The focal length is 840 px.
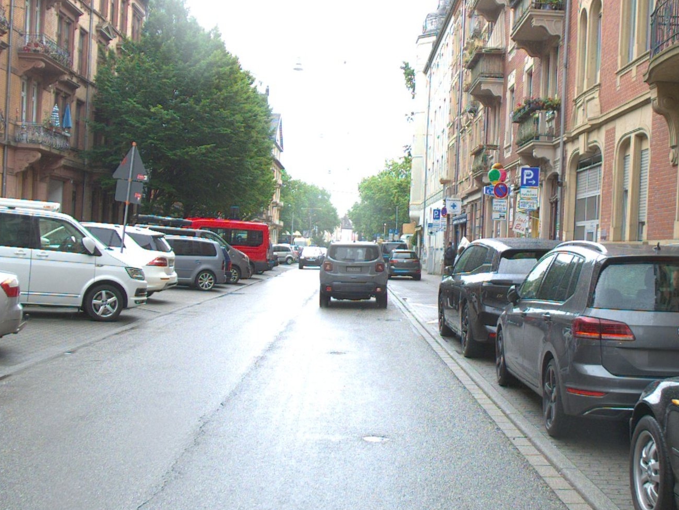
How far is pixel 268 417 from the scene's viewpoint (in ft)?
24.9

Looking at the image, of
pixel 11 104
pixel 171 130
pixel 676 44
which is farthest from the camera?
pixel 171 130

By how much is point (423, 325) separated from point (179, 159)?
25.9 metres

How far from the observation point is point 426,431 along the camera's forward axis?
700 cm

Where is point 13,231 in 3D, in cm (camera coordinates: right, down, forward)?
(-587, -41, 1536)

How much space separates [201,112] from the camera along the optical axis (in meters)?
40.1

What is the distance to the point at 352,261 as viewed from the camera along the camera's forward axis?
2116cm

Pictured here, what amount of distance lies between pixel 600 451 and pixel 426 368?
4.61 meters

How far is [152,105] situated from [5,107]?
9.38 m

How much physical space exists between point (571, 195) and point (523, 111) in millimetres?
3556

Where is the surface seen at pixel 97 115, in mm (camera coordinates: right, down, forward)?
(-13434, -7382, 46981)

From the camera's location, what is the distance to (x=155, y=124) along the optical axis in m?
39.6

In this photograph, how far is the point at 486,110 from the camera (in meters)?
36.7

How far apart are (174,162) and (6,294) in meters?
33.1

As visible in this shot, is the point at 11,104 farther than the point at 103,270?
Yes

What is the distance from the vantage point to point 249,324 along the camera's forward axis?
1626cm

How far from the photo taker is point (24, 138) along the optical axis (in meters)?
35.5

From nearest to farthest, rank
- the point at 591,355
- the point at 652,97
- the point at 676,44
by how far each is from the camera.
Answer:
the point at 591,355, the point at 676,44, the point at 652,97

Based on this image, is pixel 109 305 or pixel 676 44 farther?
pixel 109 305

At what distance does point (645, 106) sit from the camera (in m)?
16.5

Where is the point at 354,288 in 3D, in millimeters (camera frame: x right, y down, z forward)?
(368, 809, 21099)

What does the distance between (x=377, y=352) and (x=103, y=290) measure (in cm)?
617

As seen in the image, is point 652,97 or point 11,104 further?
point 11,104
